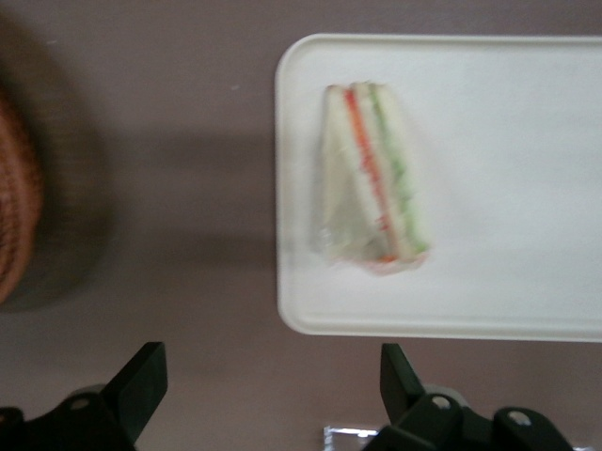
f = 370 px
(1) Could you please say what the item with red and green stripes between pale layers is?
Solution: It is a sandwich in clear wrapping.
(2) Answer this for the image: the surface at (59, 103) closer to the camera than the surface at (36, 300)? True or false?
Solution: true
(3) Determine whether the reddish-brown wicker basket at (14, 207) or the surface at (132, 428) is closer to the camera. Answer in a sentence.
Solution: The reddish-brown wicker basket at (14, 207) and the surface at (132, 428) differ in depth, and the closer of them is the surface at (132, 428).
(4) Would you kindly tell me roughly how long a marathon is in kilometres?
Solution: About 42 kilometres
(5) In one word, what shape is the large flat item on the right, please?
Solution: Rectangular
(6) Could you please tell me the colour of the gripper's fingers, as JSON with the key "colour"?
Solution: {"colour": "black"}
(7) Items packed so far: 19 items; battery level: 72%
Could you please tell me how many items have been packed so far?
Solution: 19 items
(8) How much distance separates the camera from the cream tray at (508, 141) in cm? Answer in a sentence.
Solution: Relative to the camera, the cream tray at (508, 141) sits at a depth of 30.2 centimetres.
